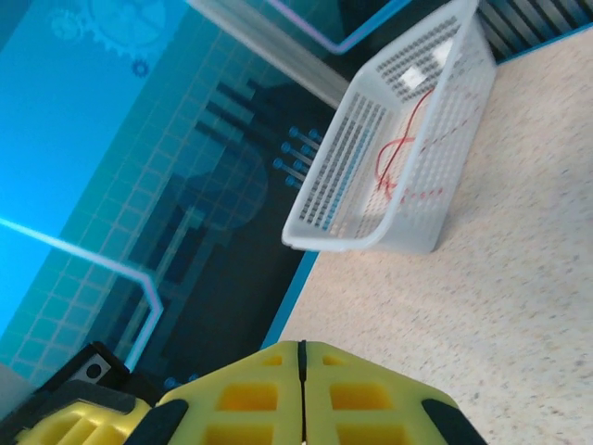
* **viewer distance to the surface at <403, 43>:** 0.543m
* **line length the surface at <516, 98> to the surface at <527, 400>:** 0.338m
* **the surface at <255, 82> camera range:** 0.705m
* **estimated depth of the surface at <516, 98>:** 0.431m
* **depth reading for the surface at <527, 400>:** 0.274m
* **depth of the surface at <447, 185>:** 0.427m
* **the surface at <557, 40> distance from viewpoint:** 0.425m
